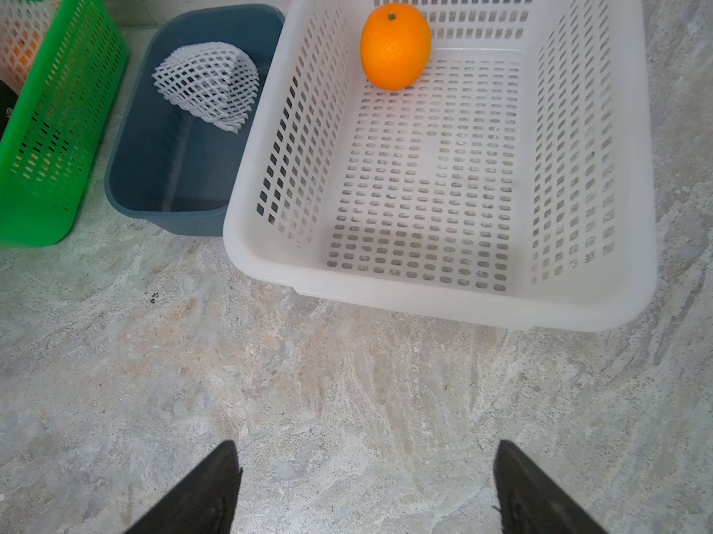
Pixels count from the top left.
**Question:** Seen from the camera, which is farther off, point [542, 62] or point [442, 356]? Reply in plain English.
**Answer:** The farther one is point [542, 62].

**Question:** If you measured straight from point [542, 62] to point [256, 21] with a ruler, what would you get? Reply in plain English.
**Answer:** About 31.4 cm, straight-line.

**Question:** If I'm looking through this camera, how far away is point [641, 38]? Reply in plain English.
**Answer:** The depth is 20.7 cm.

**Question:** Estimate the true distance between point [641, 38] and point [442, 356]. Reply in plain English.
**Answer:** 25.4 cm

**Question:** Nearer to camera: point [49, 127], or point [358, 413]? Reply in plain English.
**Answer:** Looks like point [358, 413].

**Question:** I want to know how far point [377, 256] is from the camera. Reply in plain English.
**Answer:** Point [377, 256] sits about 29.7 cm away.

